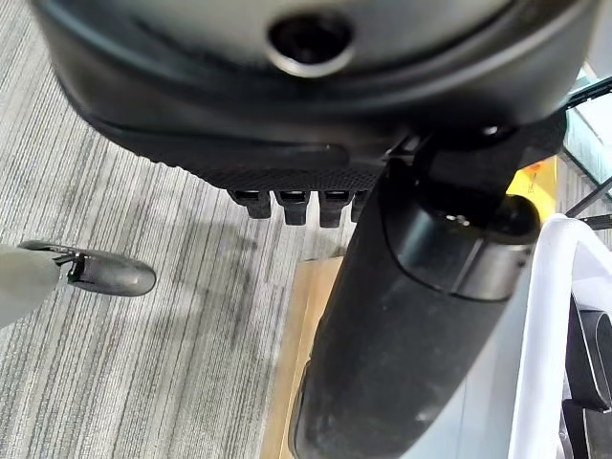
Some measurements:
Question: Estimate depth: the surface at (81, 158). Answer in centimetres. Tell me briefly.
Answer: Relative to the camera, the surface at (81, 158) sits at a depth of 48.3cm.

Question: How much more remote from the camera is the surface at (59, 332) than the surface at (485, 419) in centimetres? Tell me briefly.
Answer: The extra depth of the surface at (59, 332) over the surface at (485, 419) is 20.0cm.

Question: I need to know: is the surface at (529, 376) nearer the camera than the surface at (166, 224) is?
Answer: yes

